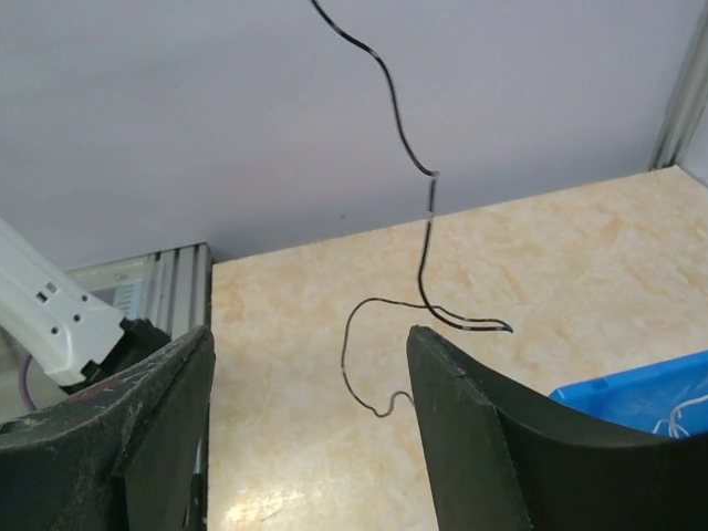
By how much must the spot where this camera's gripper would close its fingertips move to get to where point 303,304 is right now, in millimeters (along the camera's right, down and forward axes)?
(-52, 28, 458)

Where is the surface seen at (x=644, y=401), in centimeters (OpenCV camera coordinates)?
(22.6, 10.6, 38.3)

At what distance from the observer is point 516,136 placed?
2.314 feet

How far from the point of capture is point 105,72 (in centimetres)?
53.5

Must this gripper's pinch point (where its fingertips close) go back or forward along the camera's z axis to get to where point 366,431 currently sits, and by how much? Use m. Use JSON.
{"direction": "forward", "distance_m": 0.324}

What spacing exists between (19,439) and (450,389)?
7.9 centimetres

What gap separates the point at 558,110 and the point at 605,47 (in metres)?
0.092

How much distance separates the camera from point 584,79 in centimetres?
66.9

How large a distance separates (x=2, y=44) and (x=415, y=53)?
47.0 cm

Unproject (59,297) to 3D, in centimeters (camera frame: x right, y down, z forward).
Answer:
(-22.9, 2.4, 35.5)

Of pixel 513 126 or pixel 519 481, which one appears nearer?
pixel 519 481

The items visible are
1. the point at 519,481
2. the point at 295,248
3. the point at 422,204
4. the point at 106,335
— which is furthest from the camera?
the point at 422,204

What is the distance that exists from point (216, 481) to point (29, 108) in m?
0.476

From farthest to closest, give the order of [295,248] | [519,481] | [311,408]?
[295,248] → [311,408] → [519,481]

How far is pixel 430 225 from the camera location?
2.284 ft

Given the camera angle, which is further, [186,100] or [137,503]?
[186,100]

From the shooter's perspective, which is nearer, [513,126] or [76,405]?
[76,405]

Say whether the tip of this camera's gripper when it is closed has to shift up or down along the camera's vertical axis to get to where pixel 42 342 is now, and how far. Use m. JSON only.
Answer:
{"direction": "down", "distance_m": 0.037}

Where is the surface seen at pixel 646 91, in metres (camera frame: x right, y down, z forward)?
(0.416, -0.248, 0.702)

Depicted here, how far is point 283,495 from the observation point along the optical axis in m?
0.434

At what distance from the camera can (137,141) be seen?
1.950 feet

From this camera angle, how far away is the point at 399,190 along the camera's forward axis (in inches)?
28.56

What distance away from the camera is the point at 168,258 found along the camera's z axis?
2.299 feet

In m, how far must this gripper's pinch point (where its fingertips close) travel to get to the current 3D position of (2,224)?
0.315

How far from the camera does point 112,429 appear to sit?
0.242 feet

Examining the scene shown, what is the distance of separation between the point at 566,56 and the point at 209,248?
1.851 ft

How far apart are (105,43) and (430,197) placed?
0.477 m
